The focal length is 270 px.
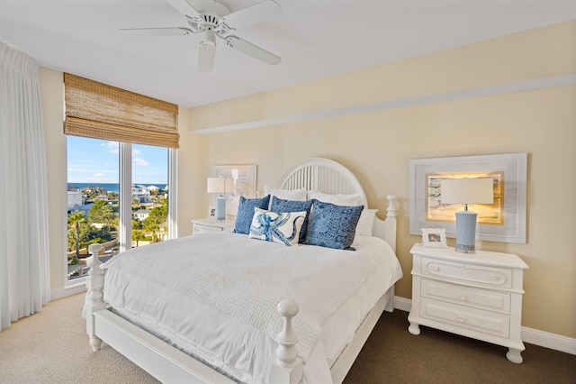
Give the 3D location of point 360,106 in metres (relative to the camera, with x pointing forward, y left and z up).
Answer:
(2.99, -0.79, 0.93)

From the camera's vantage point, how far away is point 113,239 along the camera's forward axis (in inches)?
150

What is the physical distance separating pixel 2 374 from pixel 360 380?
2489 millimetres

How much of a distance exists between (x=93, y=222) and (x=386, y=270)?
3.60 metres

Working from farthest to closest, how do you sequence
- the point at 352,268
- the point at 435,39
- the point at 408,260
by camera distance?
the point at 408,260 → the point at 435,39 → the point at 352,268

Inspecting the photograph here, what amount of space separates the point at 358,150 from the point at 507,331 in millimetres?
2103

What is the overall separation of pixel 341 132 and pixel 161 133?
271 cm

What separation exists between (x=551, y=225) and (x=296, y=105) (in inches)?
107

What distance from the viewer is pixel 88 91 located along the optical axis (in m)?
3.32

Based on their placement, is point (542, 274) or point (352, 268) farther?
point (542, 274)

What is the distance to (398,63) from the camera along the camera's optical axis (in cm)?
275

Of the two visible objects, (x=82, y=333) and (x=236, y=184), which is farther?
(x=236, y=184)

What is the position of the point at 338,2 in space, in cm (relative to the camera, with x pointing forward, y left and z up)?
(185, -34, 128)

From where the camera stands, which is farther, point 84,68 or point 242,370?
point 84,68

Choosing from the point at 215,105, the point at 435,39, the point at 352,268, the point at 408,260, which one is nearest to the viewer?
the point at 352,268

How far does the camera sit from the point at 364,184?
3.20 meters

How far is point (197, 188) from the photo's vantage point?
486 cm

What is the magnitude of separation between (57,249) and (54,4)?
99.9 inches

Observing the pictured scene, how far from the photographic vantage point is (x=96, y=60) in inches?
109

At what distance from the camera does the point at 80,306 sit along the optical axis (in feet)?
9.78

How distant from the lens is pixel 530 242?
237 centimetres

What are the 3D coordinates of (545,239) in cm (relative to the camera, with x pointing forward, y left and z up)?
(232, -217, -40)

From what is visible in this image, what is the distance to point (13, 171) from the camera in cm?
262
